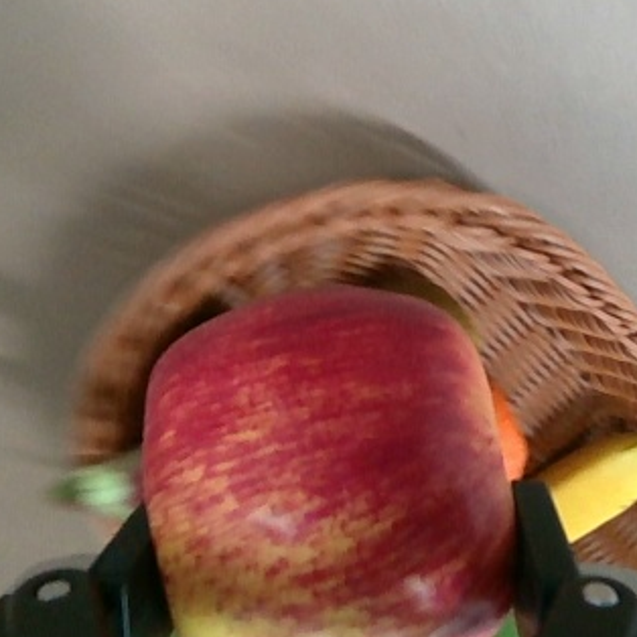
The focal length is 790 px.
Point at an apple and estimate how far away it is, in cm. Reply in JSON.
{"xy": [329, 500], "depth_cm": 11.5}
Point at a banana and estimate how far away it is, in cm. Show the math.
Position in the image: (601, 479)
Endpoints: (588, 445), (626, 510)
Span in the image = sqrt((626 - 588)**2 + (510 - 445)**2) = 75 px
Actual span ~ 3.6 cm
Distance = focal length * actual span / span in the image = 790 * 3.6 / 75 = 37.9 cm
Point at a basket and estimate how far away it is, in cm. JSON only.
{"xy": [587, 370], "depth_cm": 41.0}
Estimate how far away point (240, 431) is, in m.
0.121
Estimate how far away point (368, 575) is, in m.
0.114
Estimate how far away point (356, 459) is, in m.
0.118
